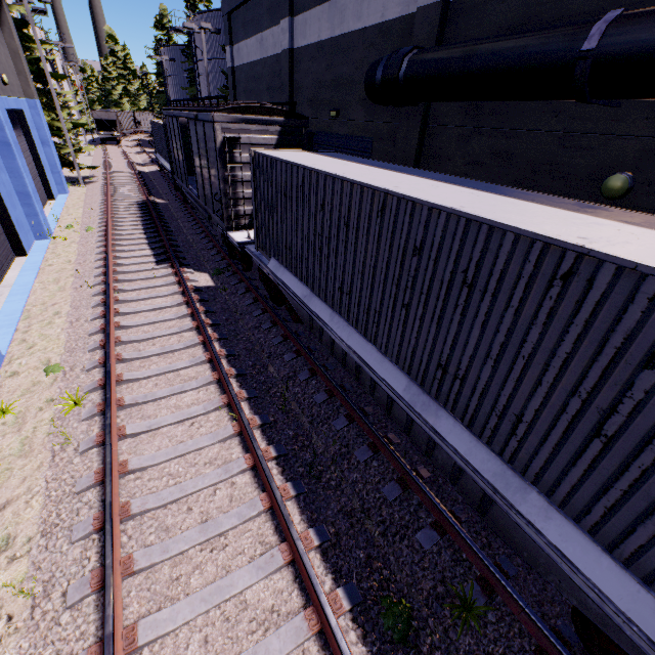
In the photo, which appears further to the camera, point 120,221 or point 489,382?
point 120,221

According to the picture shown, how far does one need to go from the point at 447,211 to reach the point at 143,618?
5620 mm

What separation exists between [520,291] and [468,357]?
101 cm

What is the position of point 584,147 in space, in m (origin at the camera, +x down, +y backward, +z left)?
(-3.44, -6.27, -4.92)

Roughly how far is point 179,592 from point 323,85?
15841mm

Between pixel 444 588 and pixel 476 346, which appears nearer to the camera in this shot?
pixel 476 346

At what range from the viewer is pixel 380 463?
5.58m

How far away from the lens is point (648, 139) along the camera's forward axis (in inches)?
217

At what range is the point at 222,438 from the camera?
573cm

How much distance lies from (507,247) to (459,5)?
8.38m

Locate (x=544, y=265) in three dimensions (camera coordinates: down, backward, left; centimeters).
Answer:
(-55, -290, -193)

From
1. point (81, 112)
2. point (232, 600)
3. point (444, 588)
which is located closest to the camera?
point (232, 600)

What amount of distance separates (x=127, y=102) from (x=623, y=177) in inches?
3957

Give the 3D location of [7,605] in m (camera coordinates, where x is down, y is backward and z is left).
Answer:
(3.23, -3.80, 3.71)

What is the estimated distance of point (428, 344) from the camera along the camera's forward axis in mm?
4348

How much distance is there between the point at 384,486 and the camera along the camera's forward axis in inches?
207

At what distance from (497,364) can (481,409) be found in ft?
2.17

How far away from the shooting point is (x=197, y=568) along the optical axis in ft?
13.6

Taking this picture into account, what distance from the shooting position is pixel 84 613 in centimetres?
371

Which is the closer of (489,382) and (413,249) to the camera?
(489,382)

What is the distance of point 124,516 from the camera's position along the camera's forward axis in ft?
14.8

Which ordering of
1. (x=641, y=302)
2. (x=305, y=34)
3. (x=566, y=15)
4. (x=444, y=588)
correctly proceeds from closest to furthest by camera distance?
(x=641, y=302) → (x=444, y=588) → (x=566, y=15) → (x=305, y=34)

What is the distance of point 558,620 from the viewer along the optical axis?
3.87 m
